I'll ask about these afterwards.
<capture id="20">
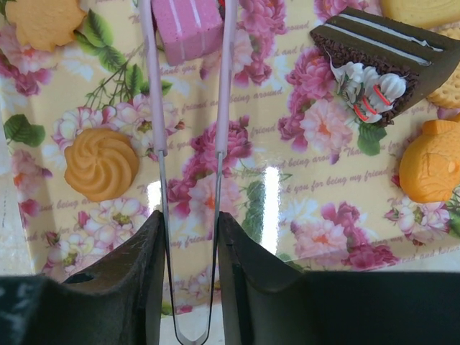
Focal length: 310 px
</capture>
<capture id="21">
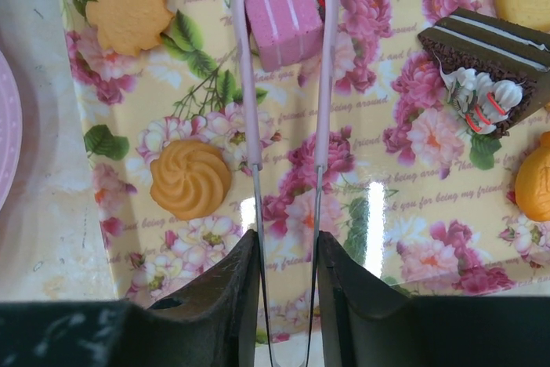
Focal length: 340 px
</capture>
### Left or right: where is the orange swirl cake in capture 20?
Left

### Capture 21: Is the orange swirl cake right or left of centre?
Left

